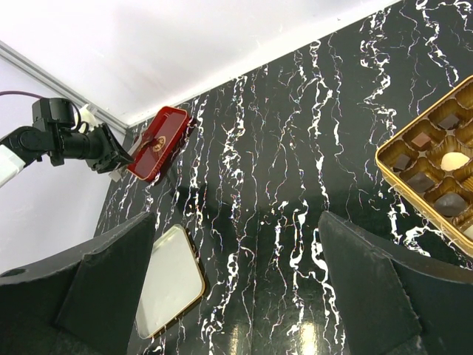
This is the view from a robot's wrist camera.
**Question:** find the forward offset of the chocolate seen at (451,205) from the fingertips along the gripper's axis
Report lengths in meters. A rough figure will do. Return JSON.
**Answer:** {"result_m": 0.13}

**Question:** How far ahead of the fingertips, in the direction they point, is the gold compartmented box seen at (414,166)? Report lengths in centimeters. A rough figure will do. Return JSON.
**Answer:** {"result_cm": 20}

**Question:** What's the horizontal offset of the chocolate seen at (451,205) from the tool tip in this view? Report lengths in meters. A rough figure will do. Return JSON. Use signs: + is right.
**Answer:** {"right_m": 0.27}

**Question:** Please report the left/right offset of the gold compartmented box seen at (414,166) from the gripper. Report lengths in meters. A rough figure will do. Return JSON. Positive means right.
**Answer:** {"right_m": 0.25}

